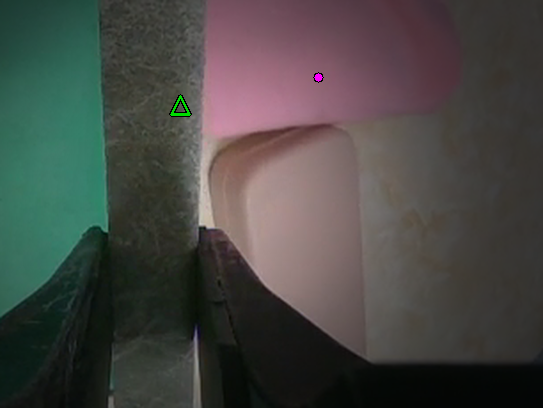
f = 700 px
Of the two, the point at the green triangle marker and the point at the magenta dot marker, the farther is the point at the magenta dot marker.
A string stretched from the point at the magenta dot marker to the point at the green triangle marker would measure 201 mm.
